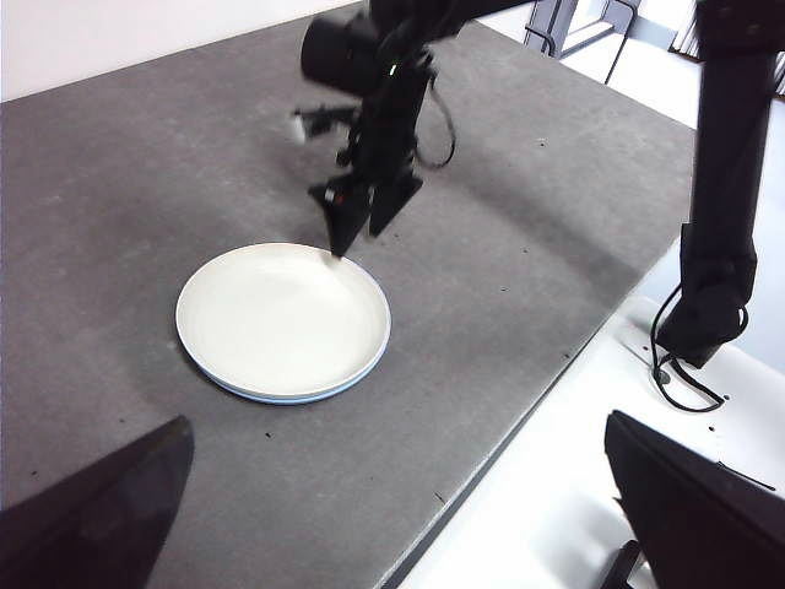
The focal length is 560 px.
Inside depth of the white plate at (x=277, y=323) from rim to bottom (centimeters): 1.9 cm
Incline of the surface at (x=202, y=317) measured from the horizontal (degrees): 24 degrees
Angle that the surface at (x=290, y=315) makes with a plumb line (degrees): 85 degrees
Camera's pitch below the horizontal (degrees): 48 degrees
